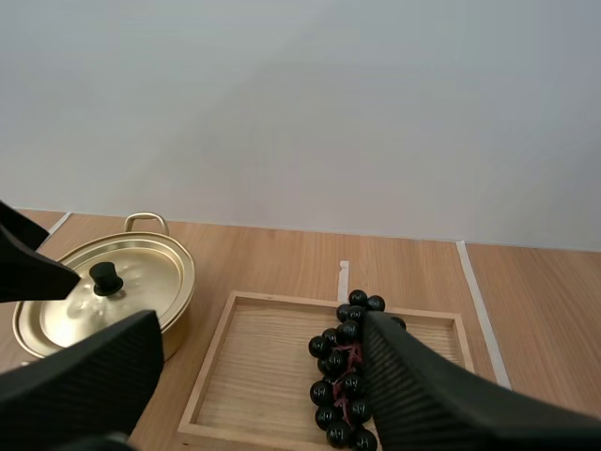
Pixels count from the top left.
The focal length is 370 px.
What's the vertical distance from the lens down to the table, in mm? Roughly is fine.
348 mm
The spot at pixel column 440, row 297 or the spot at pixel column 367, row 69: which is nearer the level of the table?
The spot at pixel column 440, row 297
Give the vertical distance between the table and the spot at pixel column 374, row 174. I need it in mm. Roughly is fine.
102 mm
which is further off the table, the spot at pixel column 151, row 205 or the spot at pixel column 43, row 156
The spot at pixel column 43, row 156
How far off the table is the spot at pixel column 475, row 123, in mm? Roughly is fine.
177 mm
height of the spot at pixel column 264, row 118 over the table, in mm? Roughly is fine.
173 mm
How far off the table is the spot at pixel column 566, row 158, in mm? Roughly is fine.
139 mm
